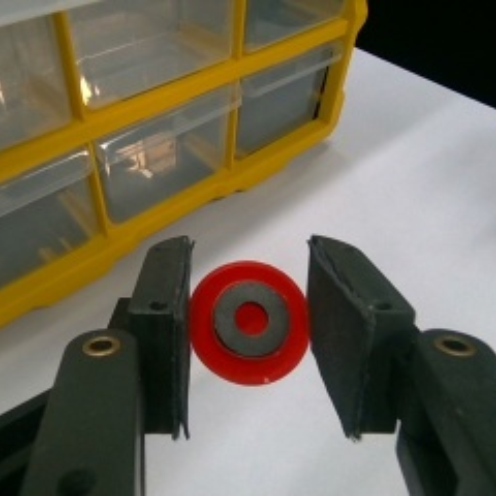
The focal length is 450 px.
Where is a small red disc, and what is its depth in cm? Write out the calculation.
Position in the image: (253, 370)
Opposite edges: (248, 261), (248, 383)
Apparent size = 383 − 261 = 122 px
True size ≈ 2.4 cm
Distance from the camera = focal length × true size / apparent size = 450 × 2.4 / 122 = 8.9 cm
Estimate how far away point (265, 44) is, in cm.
31.7
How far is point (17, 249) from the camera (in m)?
0.280
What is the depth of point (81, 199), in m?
0.290
